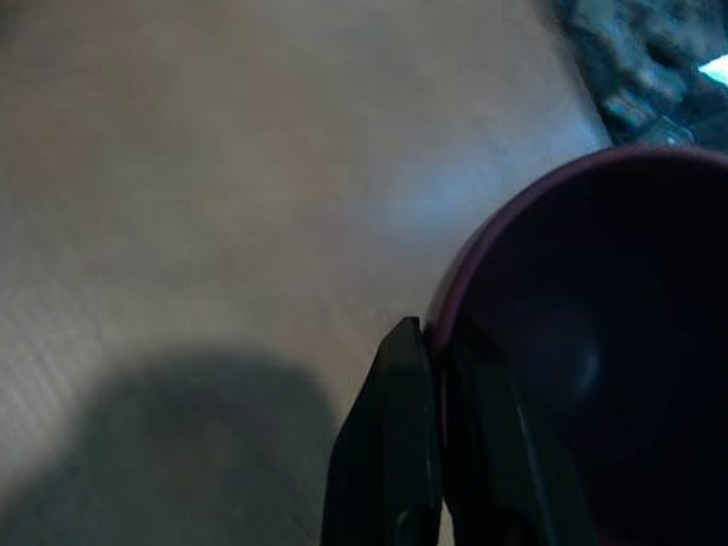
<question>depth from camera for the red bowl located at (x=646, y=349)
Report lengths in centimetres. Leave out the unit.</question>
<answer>15.2</answer>
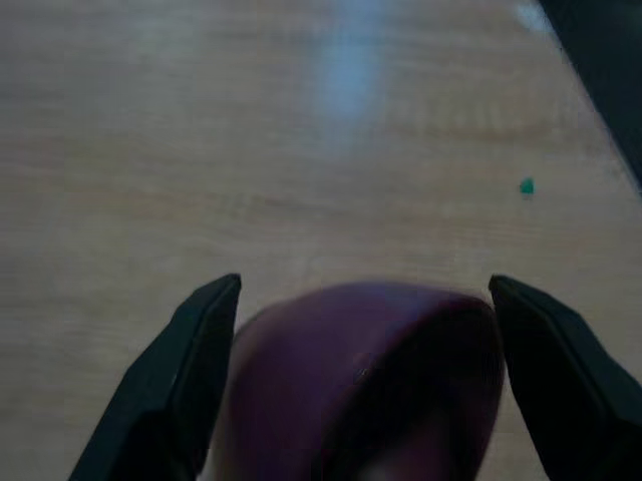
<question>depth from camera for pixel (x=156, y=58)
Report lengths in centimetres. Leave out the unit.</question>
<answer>29.1</answer>
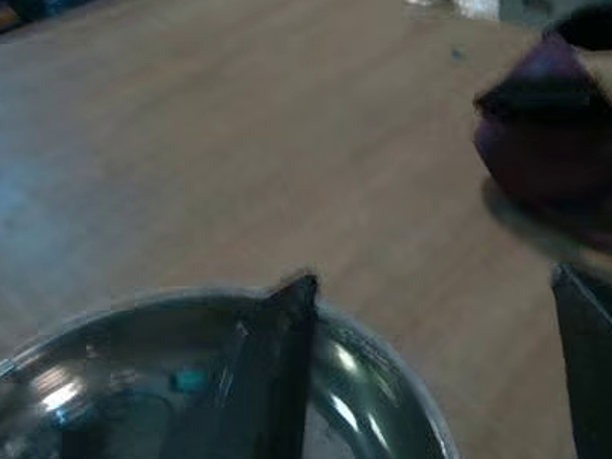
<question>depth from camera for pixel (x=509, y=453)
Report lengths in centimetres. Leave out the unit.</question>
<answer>24.6</answer>
